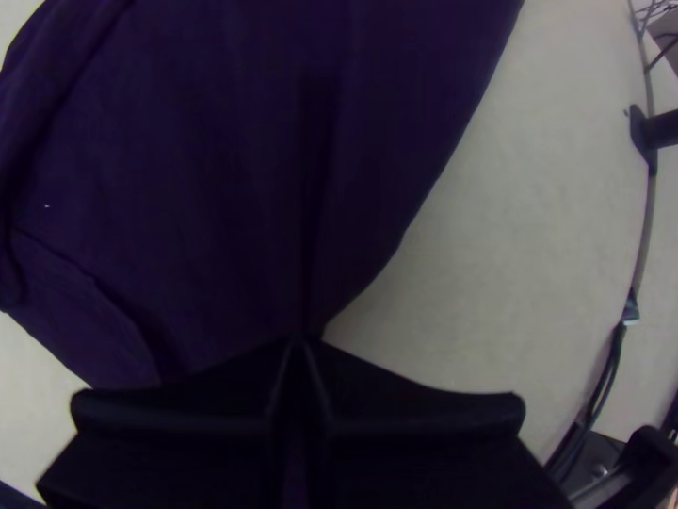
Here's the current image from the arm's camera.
> Does point (x=204, y=223) lie farther from the camera than point (x=518, y=185)?
no
> hey which is further back, point (x=118, y=127) or point (x=491, y=337)
point (x=491, y=337)
> Guess how far point (x=427, y=230) is from the lens.
about 15.9 centimeters
> How far is point (x=518, y=185) from point (x=118, y=127)?
about 22.5 centimeters
> Would you say point (x=24, y=305) lies more than 29 centimeters from where the camera is?
no
